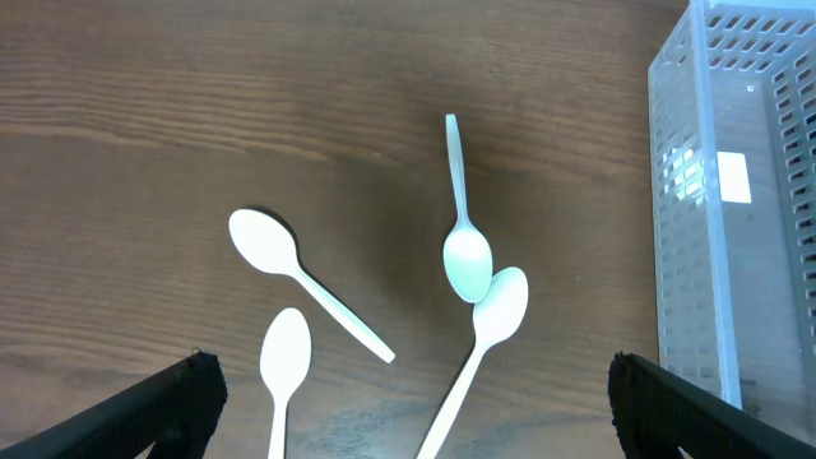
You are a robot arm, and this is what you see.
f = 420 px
[request] How big is the sideways gap from the hand to the white spoon at [466, 250], and which way, in millimeters?
[reply] right 42
[request] How far does the hand need to go straight ahead to be even with the white spoon at [466, 250], in millimeters? Digits only.
[reply] 209
